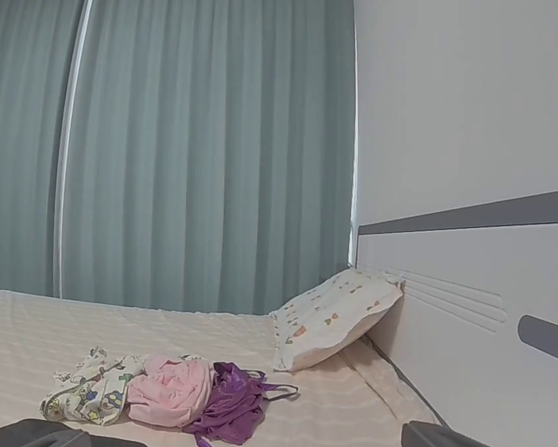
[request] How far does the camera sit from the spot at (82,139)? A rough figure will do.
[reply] Its depth is about 1.9 m.
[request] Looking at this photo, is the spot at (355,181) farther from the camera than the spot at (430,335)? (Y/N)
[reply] Y.
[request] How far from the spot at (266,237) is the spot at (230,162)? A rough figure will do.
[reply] Somewhere around 0.5 m.
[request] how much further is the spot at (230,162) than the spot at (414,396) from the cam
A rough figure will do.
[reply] by 1.2 m
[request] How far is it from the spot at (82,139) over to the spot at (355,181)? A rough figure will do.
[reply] It's about 1.7 m.
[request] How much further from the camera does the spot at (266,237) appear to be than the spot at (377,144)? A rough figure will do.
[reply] Approximately 0.5 m.
